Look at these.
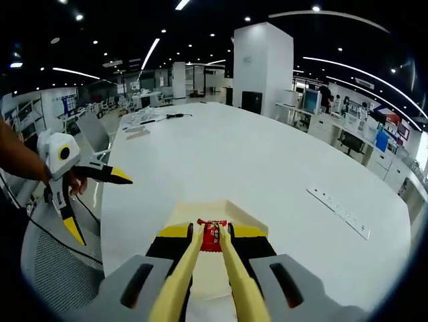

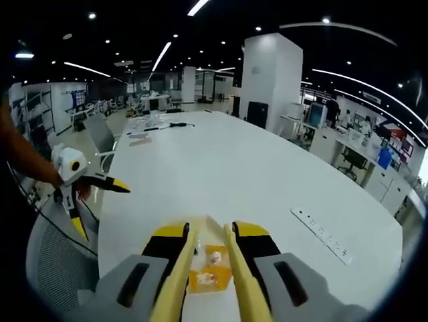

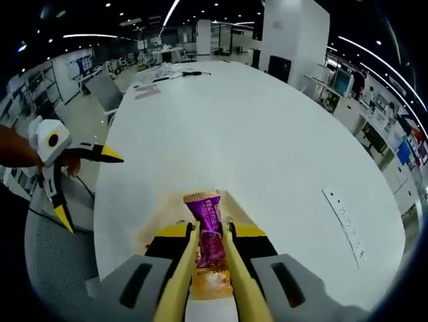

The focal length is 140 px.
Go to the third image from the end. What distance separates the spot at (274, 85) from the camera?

7.8 feet from the camera.

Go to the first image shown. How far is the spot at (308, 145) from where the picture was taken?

Roughly 2.2 feet.

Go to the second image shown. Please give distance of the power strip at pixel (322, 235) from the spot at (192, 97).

It's about 21.6 feet.

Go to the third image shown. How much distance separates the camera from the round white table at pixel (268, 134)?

About 1.4 feet.

